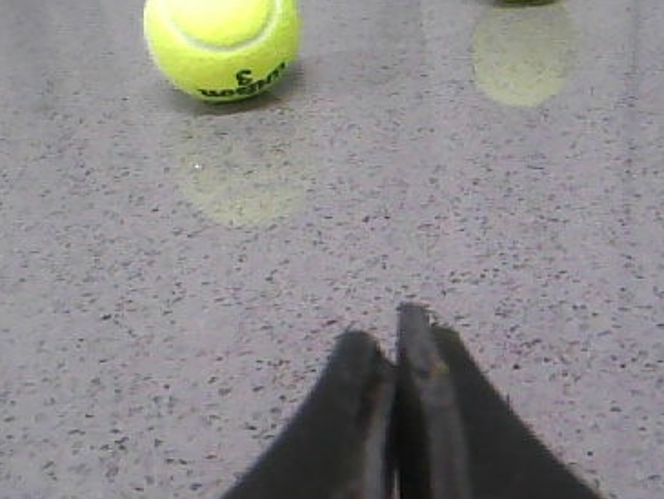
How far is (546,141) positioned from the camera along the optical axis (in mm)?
349

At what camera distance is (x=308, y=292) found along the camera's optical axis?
0.278 metres

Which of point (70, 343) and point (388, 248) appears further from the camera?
point (388, 248)

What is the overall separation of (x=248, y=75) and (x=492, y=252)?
16.7 centimetres

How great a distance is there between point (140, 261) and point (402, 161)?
109mm

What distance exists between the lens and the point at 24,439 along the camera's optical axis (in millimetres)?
238

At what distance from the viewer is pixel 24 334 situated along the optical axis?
0.918ft

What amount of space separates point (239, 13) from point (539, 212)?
169mm

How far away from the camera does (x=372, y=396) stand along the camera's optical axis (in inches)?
3.91

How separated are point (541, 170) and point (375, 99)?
0.354 ft

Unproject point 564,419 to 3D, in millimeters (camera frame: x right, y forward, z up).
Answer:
(56, 215, -41)

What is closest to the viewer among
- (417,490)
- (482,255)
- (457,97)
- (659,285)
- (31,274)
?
(417,490)

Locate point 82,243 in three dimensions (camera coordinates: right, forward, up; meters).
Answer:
(-0.088, 0.325, 0.003)

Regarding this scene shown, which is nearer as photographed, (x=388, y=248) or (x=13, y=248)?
(x=388, y=248)

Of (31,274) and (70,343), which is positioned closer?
(70,343)

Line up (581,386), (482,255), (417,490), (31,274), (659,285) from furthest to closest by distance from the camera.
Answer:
(31,274) → (482,255) → (659,285) → (581,386) → (417,490)

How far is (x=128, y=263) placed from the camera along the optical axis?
308mm

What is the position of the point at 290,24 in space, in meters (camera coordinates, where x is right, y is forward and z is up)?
(-0.019, 0.409, 0.104)

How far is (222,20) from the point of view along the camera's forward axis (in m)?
0.389

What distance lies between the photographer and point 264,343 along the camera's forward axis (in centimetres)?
25.8

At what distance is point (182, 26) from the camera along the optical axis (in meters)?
0.393

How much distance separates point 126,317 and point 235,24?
16.3cm

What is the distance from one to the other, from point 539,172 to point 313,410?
249mm
